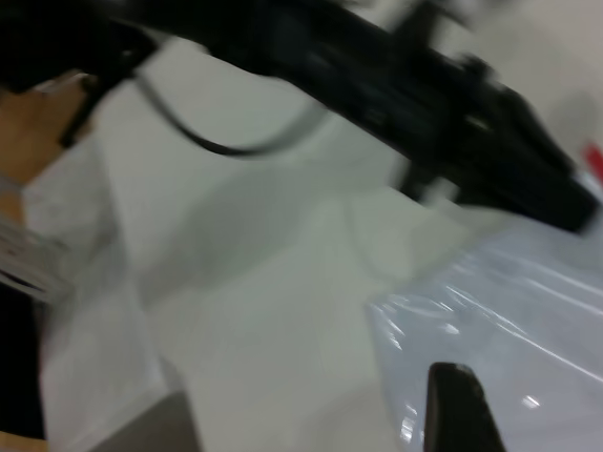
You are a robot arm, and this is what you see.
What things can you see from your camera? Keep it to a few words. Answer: Black device with cable, clear plastic, pale surface
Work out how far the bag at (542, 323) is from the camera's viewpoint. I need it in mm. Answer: 417 mm or so.
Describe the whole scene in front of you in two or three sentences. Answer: A blurry black mechanical device with a dark cable stretches across the upper part of the view, above a pale surface. Shiny, see-through plastic lies on the right, and whitish sheet-like material is on the left. A bit of red shows at the right edge, and a dark shape pokes in at the bottom.
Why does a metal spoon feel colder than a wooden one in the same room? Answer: Metal conducts heat away from your hand faster than wood does.
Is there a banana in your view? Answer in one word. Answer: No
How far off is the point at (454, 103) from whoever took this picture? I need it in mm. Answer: It's about 344 mm away.
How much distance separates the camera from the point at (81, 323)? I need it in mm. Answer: Estimated at 1048 mm.
